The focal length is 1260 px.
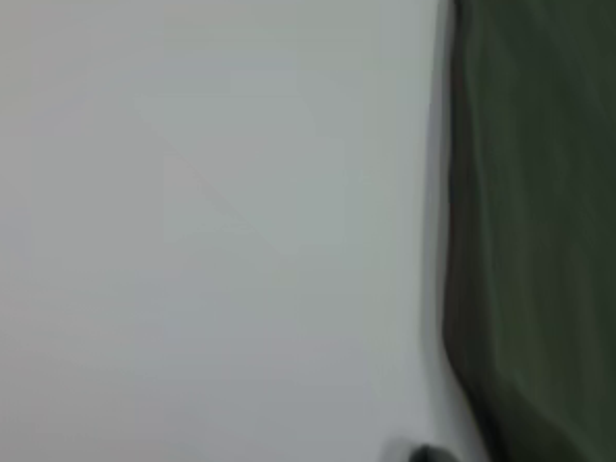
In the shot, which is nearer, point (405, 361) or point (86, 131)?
point (86, 131)

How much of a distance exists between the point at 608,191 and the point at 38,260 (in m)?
0.247

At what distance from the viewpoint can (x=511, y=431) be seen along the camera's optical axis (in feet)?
0.887

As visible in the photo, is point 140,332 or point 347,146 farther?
point 347,146

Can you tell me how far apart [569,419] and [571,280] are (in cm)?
5.2

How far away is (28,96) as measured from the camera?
0.695ft

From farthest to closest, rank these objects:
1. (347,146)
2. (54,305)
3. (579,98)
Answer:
(579,98), (347,146), (54,305)

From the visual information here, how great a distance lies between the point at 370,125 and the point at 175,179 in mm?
81

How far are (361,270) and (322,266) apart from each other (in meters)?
0.015

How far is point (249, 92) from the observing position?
0.267m

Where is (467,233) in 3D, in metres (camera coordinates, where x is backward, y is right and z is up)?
(-0.313, 0.039, -0.001)

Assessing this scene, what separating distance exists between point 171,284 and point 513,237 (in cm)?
13.6

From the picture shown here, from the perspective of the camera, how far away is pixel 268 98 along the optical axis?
0.892 feet

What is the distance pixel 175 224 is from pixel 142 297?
0.80 inches

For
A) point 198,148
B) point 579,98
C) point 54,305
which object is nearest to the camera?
point 54,305

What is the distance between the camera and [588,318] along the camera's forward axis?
1.148 feet

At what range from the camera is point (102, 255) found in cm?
20.9

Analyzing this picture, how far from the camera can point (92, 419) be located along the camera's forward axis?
19.2 cm

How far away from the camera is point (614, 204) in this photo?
1.317ft

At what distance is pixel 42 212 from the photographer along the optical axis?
0.203 meters

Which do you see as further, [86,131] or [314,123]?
[314,123]

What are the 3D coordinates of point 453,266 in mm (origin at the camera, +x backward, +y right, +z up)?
(-305, 35, -9)

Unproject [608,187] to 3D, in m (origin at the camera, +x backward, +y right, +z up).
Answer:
(-0.404, 0.095, 0.014)
